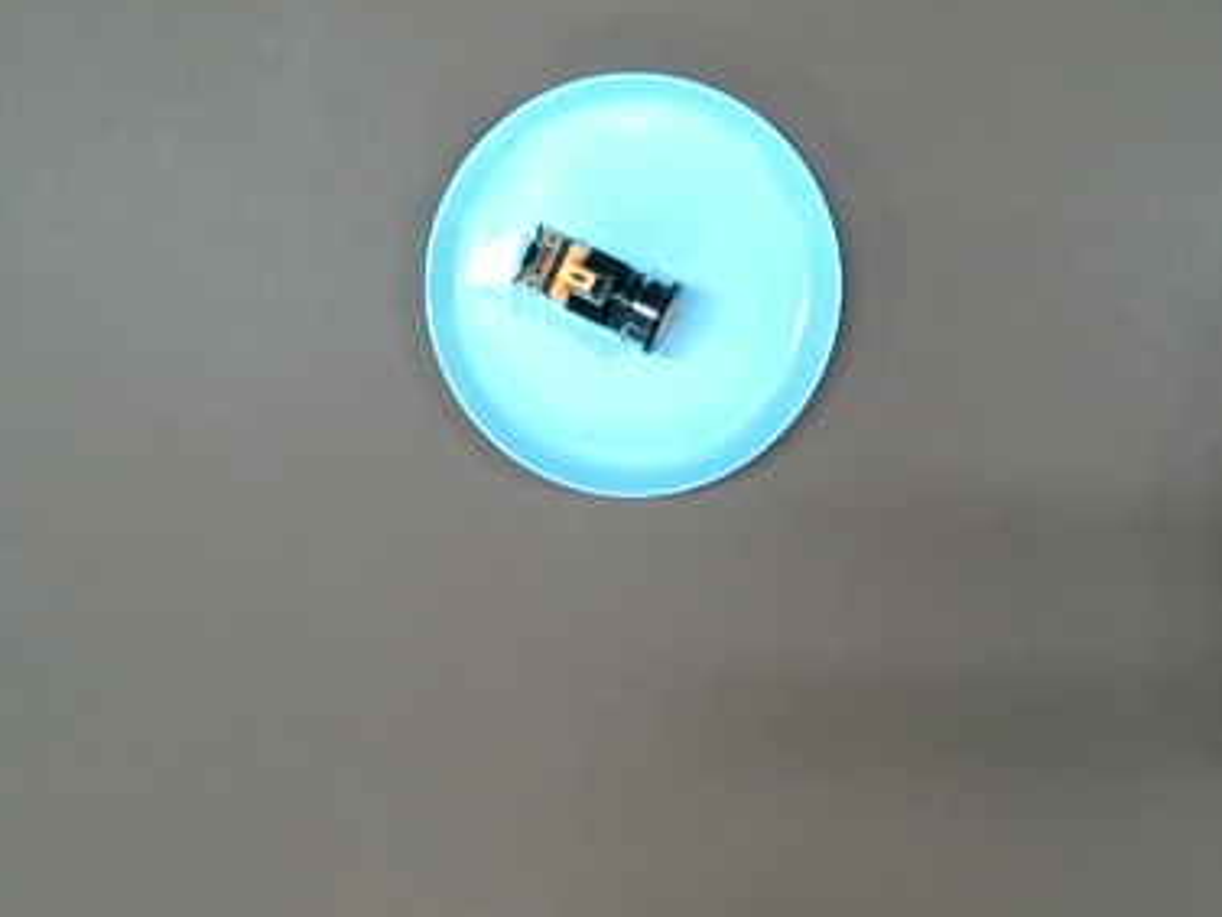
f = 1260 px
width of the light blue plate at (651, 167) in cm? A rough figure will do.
Roughly 18 cm.
